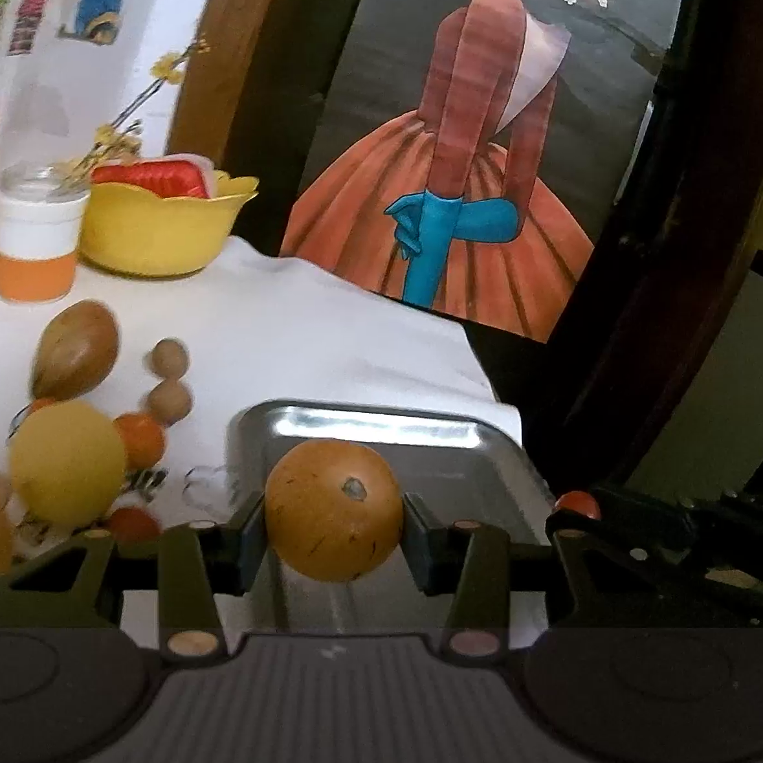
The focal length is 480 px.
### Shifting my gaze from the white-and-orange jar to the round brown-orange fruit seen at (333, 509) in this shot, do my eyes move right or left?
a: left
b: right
b

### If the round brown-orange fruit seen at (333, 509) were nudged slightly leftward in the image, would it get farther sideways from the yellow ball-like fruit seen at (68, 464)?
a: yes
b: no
b

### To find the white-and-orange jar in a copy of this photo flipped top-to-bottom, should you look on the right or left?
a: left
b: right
a

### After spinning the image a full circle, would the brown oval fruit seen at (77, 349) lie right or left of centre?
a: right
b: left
b

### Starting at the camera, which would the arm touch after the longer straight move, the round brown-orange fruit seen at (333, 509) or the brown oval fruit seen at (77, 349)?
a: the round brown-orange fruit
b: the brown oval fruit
b

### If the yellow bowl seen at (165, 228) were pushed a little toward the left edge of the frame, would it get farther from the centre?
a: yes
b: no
a

